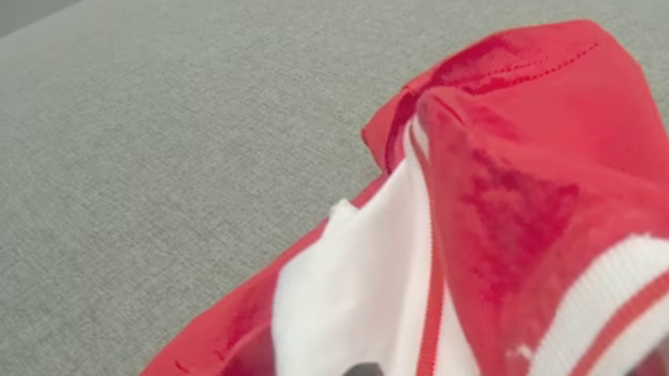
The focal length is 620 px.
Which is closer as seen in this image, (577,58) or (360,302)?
(360,302)

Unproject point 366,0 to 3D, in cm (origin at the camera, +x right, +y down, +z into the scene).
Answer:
(2.0, -10.3, 38.2)

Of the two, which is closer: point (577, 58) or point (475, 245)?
point (475, 245)

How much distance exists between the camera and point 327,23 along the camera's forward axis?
0.361 meters

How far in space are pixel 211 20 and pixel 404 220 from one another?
0.955ft

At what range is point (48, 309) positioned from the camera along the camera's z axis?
226 millimetres

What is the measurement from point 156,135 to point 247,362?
17.4cm

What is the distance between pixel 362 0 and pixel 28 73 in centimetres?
18.7

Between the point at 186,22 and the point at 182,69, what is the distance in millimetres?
67

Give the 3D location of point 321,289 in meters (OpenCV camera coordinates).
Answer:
(-0.003, 0.021, 0.130)

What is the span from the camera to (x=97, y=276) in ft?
0.760

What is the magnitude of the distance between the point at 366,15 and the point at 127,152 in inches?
5.76

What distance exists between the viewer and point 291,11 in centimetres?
38.4

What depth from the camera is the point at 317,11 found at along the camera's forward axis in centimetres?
37.7

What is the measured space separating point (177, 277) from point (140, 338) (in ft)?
0.082

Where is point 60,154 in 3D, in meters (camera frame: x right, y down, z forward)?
(-0.115, -0.012, 0.308)

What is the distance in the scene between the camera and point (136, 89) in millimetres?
341

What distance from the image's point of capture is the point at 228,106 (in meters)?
0.303

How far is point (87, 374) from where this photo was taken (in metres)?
0.198

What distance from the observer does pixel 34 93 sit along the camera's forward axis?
0.371 meters
